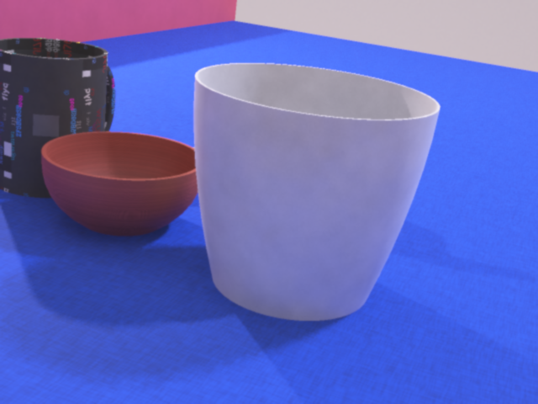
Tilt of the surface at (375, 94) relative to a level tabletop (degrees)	88
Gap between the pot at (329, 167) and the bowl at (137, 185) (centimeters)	2.5
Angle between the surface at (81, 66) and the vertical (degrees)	0
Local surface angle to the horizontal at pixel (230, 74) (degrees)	88
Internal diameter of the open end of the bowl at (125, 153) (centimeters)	12.2
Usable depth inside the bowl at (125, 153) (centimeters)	5.0
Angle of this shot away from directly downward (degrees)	70
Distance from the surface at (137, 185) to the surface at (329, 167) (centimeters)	17.0
